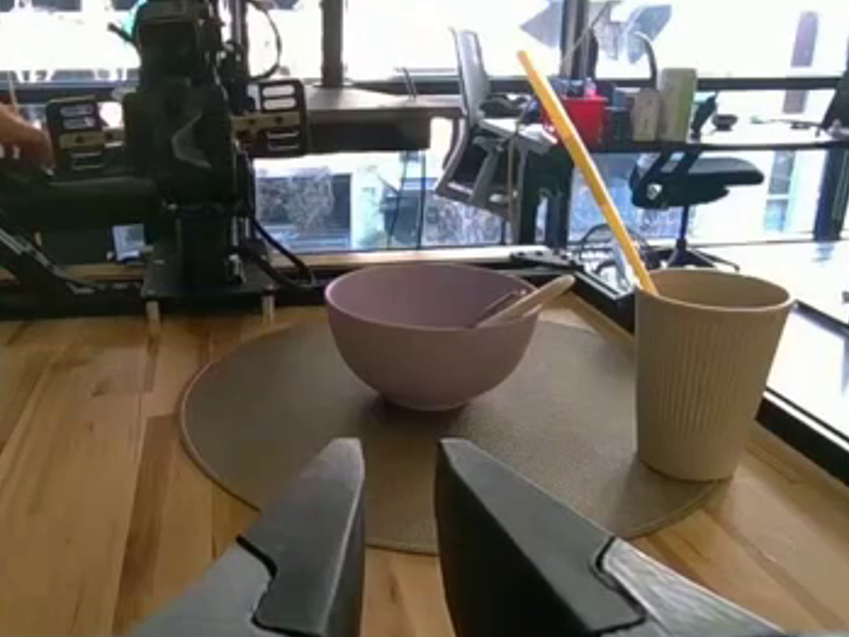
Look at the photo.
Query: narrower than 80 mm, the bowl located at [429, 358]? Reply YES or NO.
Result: NO
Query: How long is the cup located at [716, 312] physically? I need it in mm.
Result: 123 mm
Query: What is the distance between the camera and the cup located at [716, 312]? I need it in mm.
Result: 414 mm
